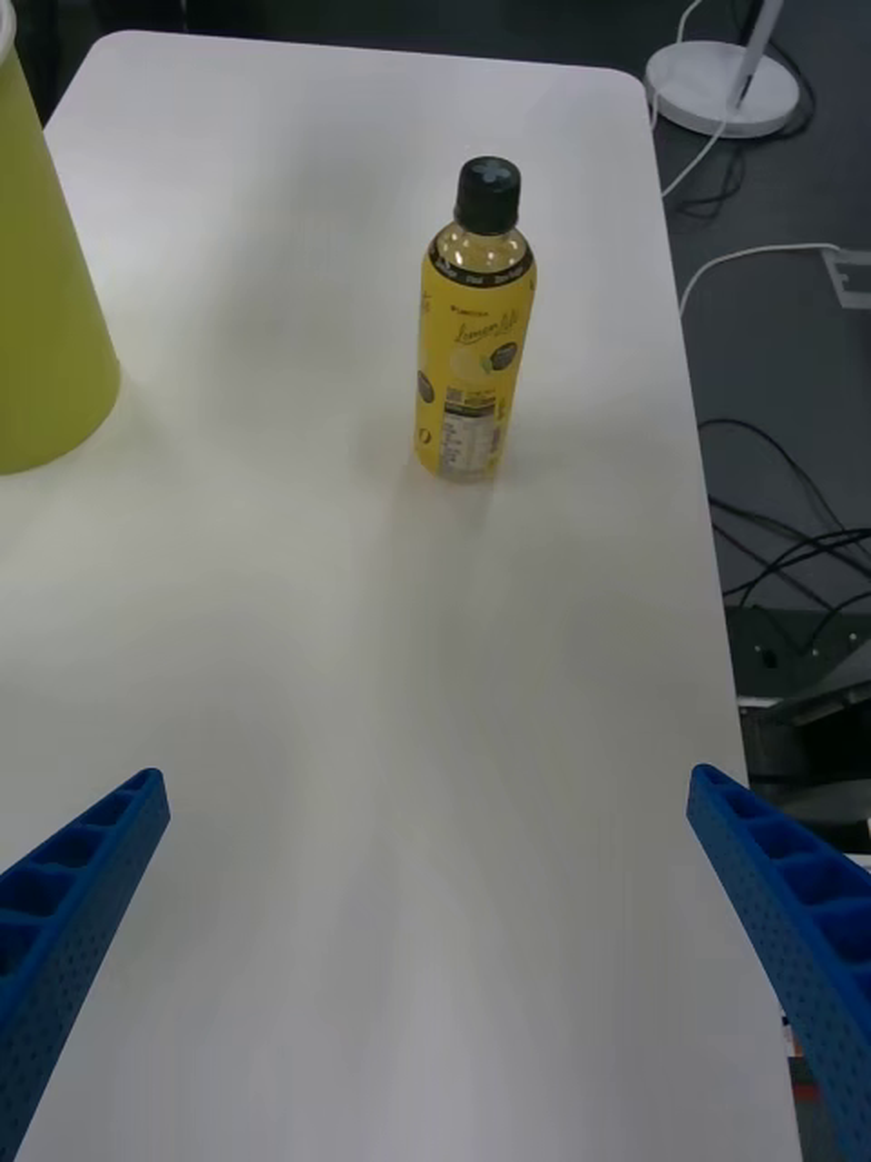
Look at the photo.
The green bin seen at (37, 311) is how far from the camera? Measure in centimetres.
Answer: 41.2 centimetres from the camera.
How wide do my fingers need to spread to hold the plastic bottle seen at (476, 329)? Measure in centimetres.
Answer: roughly 5.7 centimetres
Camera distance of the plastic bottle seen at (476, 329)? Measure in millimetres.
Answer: That's 362 millimetres.
